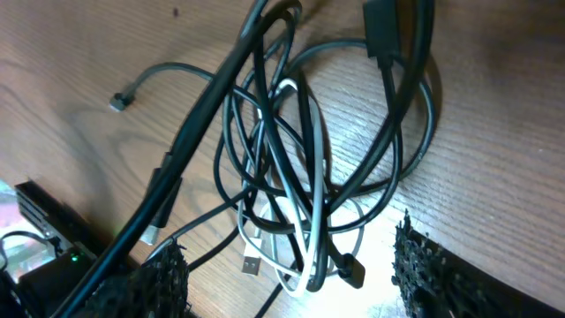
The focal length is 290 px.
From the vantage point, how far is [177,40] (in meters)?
0.226

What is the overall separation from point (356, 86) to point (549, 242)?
12.7cm

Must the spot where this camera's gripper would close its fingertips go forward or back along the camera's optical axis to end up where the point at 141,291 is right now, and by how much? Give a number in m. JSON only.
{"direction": "back", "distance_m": 0.023}

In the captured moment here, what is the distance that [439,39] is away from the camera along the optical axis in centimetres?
14.2

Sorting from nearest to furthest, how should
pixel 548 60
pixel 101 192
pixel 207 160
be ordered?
pixel 548 60, pixel 207 160, pixel 101 192

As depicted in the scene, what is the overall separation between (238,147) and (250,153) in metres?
0.021

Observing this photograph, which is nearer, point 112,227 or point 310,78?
point 310,78

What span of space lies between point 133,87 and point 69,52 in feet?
0.353

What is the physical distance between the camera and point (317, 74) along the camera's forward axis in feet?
0.586

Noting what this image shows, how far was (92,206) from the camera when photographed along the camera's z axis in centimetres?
38.4

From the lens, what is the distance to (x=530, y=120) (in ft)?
0.439

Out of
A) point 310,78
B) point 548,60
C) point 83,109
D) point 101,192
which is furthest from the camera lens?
point 101,192

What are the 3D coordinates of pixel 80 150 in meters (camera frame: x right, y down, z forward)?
(-0.250, -0.009, 0.357)

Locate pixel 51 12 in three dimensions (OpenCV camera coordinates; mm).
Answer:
(-242, -153, 301)

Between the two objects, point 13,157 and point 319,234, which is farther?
point 13,157

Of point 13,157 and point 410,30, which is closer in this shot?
point 410,30

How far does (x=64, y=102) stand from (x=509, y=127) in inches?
16.81

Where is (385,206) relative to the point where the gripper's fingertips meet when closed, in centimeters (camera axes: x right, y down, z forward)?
(6.2, -0.6, 7.4)

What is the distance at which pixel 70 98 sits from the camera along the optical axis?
33.2 cm

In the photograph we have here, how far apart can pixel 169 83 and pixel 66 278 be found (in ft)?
0.965

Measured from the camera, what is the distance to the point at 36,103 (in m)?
0.378

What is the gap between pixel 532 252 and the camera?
14.8 cm

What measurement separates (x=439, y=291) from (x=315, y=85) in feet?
0.458

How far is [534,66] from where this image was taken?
0.128 metres

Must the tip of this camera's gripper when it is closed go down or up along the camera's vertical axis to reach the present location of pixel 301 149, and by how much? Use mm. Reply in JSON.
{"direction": "up", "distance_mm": 40}

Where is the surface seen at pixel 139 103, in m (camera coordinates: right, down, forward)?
(-0.134, -0.051, 0.272)

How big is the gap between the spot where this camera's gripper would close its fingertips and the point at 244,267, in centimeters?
18.4
